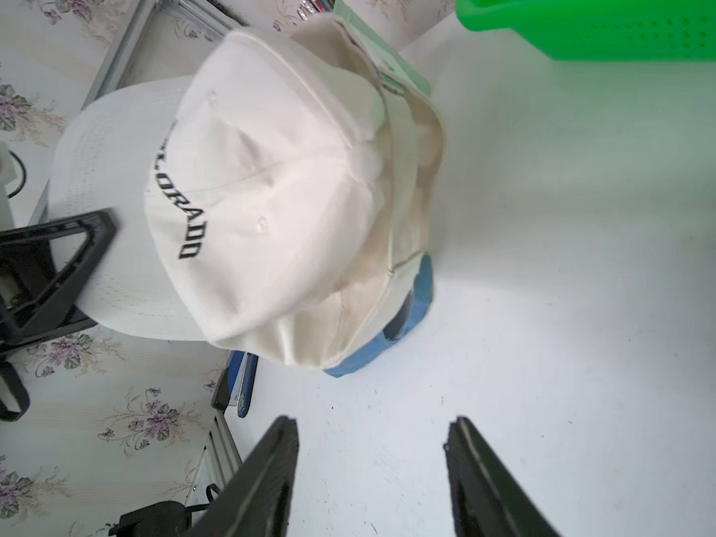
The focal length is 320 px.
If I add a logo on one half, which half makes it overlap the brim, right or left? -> Left
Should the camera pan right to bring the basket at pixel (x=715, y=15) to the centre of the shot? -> Yes
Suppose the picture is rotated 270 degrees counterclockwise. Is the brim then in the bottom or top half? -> Top
